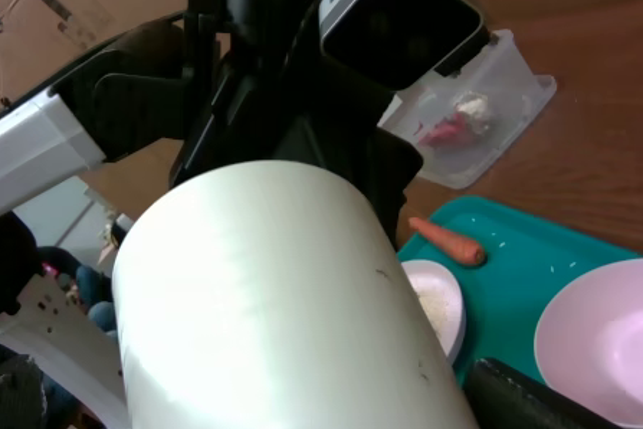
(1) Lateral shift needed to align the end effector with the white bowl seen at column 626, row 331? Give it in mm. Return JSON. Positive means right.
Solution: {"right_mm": 263}
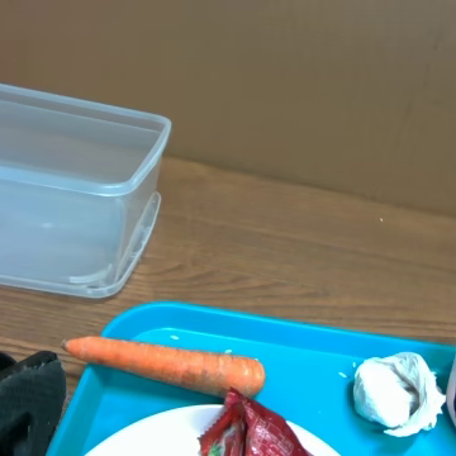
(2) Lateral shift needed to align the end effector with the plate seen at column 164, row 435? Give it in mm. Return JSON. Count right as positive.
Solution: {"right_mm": -55}
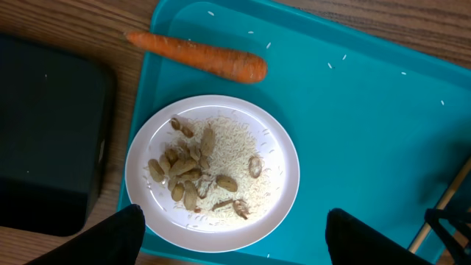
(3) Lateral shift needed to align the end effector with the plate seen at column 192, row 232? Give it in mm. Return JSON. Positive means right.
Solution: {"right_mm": -52}
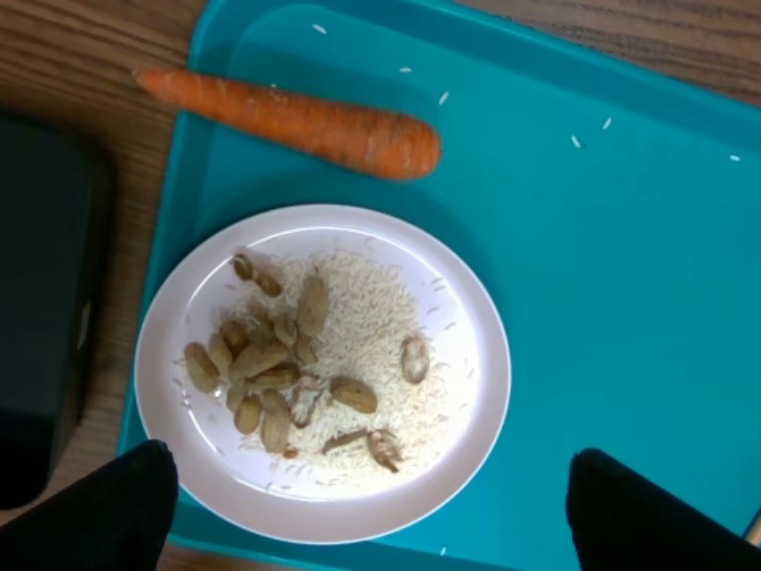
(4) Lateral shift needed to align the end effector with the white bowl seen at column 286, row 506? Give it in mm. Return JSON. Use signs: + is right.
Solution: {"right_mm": -49}
